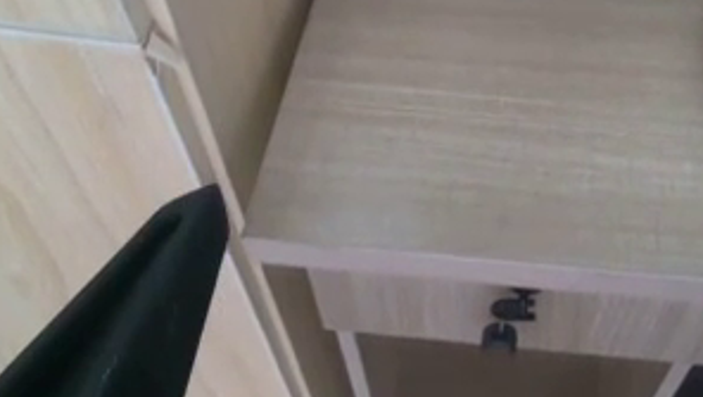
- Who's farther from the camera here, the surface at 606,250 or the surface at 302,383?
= surface at 302,383
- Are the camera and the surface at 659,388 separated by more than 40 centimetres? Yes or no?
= yes
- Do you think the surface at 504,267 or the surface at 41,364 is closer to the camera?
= surface at 41,364
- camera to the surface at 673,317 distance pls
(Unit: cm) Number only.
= 50.3
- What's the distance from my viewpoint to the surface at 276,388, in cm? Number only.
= 78.4
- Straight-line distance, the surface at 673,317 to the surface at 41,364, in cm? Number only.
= 48.1
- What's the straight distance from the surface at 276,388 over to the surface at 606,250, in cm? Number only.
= 42.8
